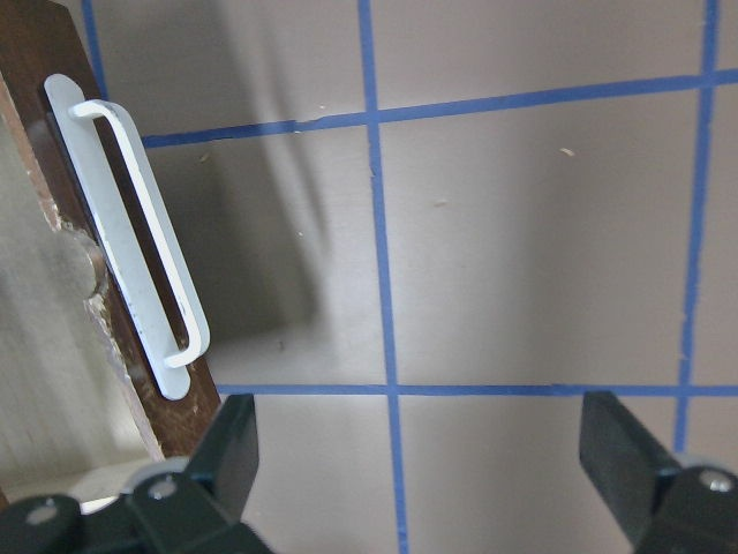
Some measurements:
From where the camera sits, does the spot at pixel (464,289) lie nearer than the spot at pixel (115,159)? no
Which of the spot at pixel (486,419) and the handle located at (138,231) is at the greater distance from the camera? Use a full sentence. Between the spot at pixel (486,419) and the handle located at (138,231), the object deeper in the scene is the spot at pixel (486,419).
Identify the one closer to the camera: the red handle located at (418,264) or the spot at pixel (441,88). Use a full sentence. There isn't a red handle in this view.
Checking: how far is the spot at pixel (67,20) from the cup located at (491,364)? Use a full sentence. I can't see the cup here.
